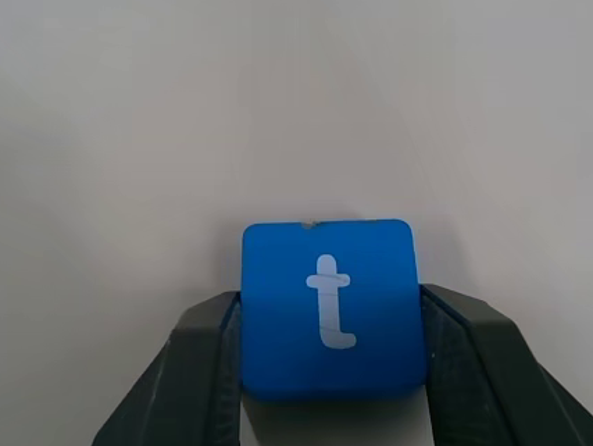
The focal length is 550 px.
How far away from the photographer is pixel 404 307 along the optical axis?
3.66 inches

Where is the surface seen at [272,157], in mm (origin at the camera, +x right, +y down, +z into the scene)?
(-6, -15, 130)

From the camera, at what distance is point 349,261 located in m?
0.10

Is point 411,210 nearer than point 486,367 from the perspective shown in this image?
No

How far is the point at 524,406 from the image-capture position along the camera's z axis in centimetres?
6.1

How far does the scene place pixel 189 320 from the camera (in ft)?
0.26

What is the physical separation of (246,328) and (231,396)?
19 mm

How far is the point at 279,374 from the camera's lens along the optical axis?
0.292ft

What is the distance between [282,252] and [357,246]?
1.4cm

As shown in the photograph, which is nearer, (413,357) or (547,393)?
(547,393)

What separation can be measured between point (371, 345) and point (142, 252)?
0.06 metres

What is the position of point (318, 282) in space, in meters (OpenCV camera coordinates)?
(0.004, 0.011, 0.096)

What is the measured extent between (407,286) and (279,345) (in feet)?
0.08

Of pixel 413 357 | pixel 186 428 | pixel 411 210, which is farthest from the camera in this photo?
pixel 411 210

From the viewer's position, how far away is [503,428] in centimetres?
6.0

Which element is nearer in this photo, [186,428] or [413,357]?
[186,428]

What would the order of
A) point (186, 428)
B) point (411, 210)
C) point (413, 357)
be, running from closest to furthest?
point (186, 428), point (413, 357), point (411, 210)

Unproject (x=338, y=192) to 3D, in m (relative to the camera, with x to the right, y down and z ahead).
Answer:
(0.009, -0.007, 0.125)

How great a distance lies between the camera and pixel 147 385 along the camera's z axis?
6.8 centimetres

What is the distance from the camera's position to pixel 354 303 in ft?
0.31

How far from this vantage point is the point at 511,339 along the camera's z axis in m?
0.07

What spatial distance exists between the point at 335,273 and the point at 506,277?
0.04 meters

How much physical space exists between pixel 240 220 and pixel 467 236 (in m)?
0.05
